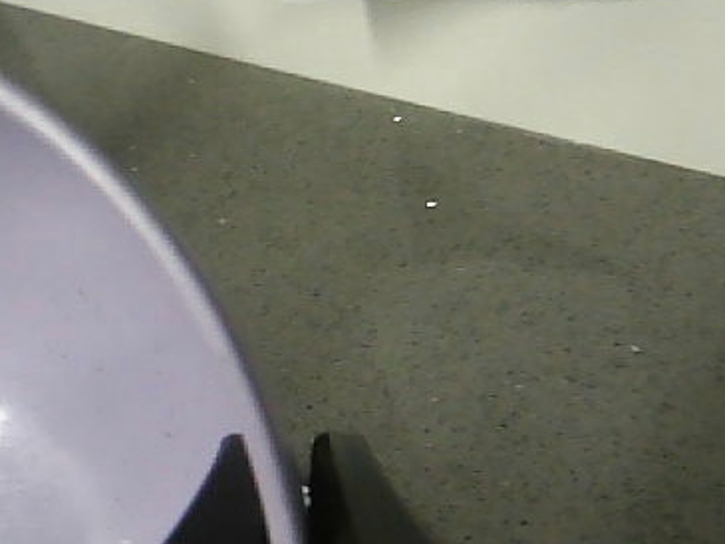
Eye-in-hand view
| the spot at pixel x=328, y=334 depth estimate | 546 mm |
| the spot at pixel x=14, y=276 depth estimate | 141 mm |
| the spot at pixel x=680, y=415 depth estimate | 476 mm |
